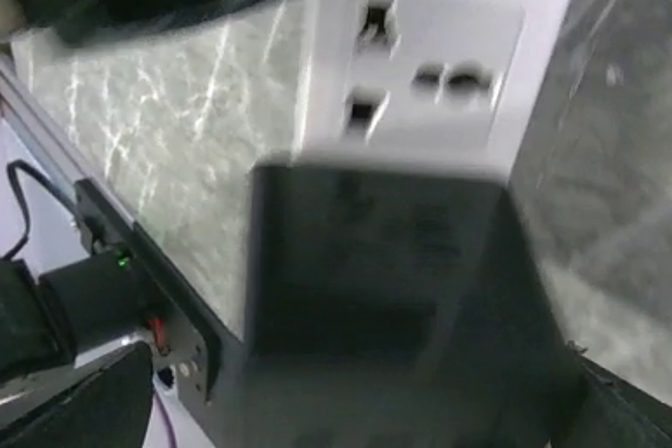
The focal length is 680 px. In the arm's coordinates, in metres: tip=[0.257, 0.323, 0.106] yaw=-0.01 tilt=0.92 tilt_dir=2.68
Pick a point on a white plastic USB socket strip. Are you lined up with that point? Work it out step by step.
White plastic USB socket strip: pixel (431, 44)
Spot straight below the gripper: (588, 239)
Offset right in the picture ~ -0.001 m
Offset up in the picture ~ 0.064 m
Picture right, in the arm's axes = (cos(yaw), sin(yaw)) = (cos(-0.01), sin(-0.01)) = (1.000, -0.010)
Picture up, in the arm's axes = (-sin(yaw), cos(yaw)) = (0.010, 1.000)
Move = offset right * picture right + offset up * picture up = -0.001 * (1.000, -0.010) + 0.064 * (0.010, 1.000) = (0.000, 0.064) m
Target = tip + move = (0.257, 0.323) + (0.000, 0.064) = (0.257, 0.387) m
Length of the move = sqrt(0.000**2 + 0.064**2) = 0.064 m
Lined up (within 0.02 m)? 0.064 >= 0.02, so no
